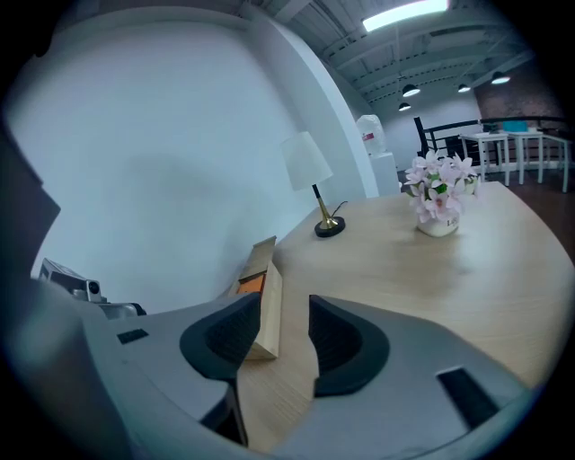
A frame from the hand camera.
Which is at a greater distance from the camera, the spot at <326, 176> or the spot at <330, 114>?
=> the spot at <330, 114>
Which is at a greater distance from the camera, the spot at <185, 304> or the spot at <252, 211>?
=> the spot at <252, 211>
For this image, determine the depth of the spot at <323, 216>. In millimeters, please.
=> 525 millimeters
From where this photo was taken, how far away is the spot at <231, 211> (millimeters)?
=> 528 millimeters
